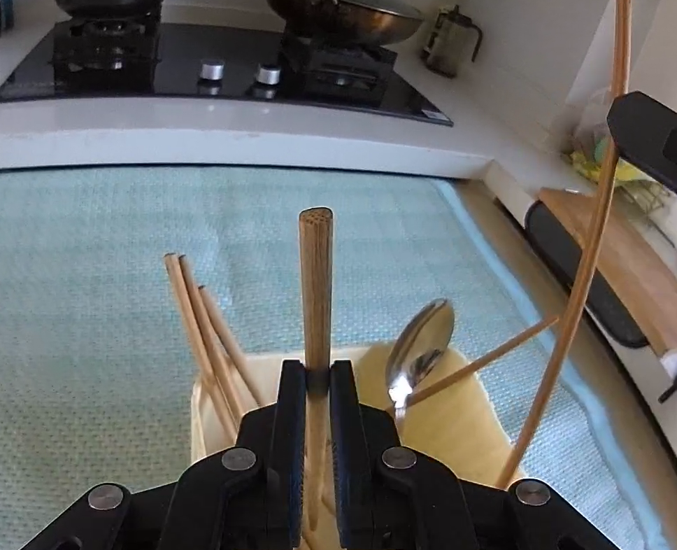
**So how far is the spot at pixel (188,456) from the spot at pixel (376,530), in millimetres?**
252 millimeters.

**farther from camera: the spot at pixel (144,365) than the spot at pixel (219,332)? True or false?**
True.

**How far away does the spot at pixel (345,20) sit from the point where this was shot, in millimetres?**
608 millimeters.

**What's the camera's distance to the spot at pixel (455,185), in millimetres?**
688 millimeters.

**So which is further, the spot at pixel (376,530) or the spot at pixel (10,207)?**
The spot at pixel (10,207).

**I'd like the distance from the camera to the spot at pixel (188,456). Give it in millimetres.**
276 millimeters.

